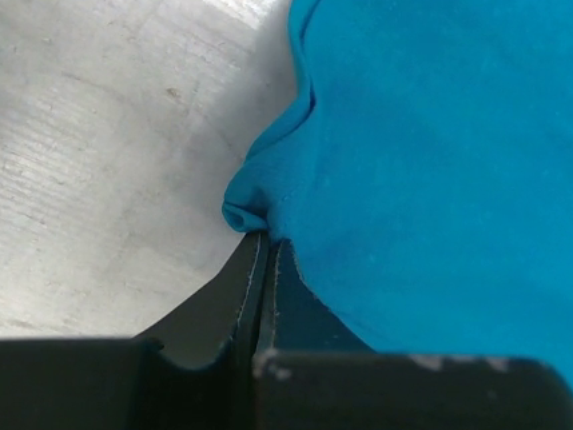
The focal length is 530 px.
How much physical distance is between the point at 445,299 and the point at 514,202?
5.2cm

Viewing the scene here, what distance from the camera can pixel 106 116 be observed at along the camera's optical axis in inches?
6.53

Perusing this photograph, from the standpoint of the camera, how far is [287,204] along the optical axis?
0.186m

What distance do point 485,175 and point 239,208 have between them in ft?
0.351

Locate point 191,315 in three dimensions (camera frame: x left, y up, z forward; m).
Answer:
(0.016, -0.017, 0.089)

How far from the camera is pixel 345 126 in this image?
0.190 meters

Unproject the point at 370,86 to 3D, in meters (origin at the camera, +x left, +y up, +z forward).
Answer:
(-0.030, 0.046, 0.186)

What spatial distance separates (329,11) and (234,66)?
0.037 m

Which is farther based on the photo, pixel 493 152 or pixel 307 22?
pixel 493 152

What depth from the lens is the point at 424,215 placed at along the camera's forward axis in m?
0.215

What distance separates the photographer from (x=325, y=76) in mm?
180

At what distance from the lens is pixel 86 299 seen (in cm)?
18.6

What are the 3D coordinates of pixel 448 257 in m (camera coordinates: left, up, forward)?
(-0.069, -0.018, 0.225)

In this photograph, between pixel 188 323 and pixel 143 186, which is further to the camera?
pixel 143 186

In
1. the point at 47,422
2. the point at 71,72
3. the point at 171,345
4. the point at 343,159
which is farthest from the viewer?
the point at 343,159

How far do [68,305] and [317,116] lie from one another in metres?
0.110

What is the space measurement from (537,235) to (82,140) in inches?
7.63

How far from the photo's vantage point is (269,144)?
17.9 centimetres

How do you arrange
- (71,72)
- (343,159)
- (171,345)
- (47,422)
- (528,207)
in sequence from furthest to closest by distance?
(528,207) → (343,159) → (71,72) → (171,345) → (47,422)

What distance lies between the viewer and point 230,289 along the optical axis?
0.102m

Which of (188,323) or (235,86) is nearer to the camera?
(188,323)

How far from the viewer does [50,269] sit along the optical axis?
17.9 cm

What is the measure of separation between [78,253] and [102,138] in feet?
0.135
